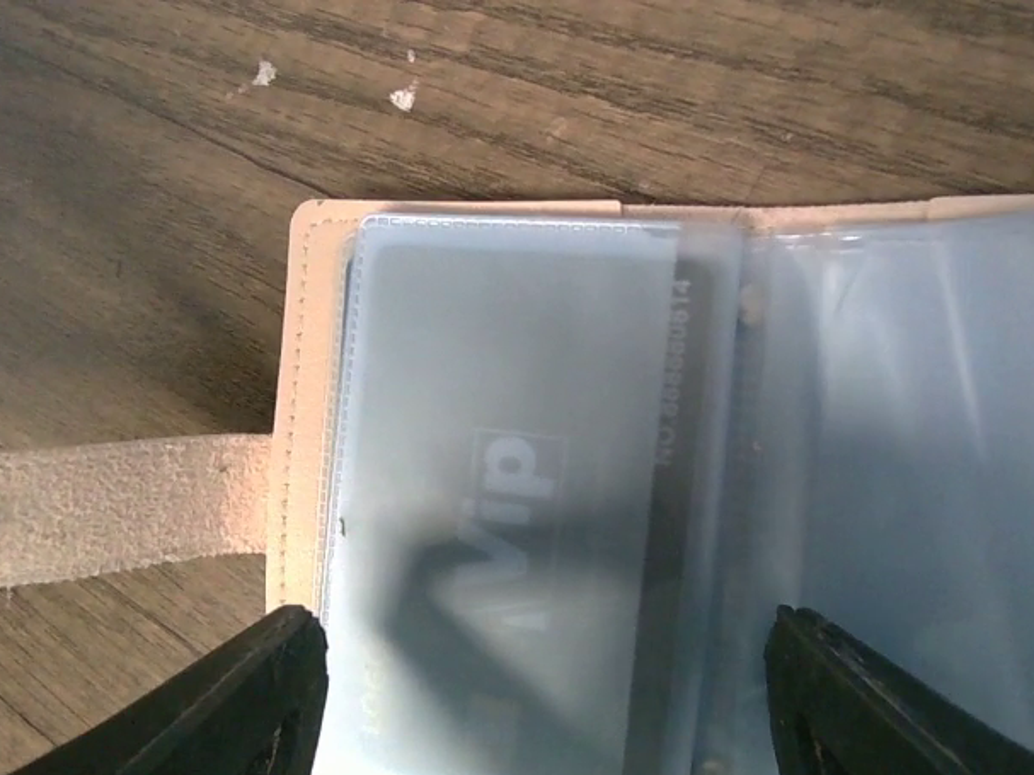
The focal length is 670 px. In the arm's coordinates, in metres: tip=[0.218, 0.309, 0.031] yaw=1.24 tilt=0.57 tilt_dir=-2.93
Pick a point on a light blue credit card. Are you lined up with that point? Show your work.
Light blue credit card: at (506, 476)
Where the gripper would land: (560, 635)
Offset right in the picture ≈ -0.008 m
Offset up in the picture ≈ 0.025 m
Picture right, in the arm's axes = (cos(yaw), sin(yaw)) = (cos(1.24), sin(1.24)) = (0.325, 0.946)
Picture up, in the arm's axes = (-sin(yaw), cos(yaw)) = (-0.946, 0.325)
Move = offset right × picture right + offset up × picture up = -0.008 × (0.325, 0.946) + 0.025 × (-0.946, 0.325) = (-0.026, 0.001) m
Target = tip + move = (0.218, 0.309) + (-0.026, 0.001) = (0.192, 0.310) m
Length of the move = √((-0.026)² + 0.001²) = 0.026 m
Lined up (within 0.02 m)? 0.026 ≥ 0.02, so no
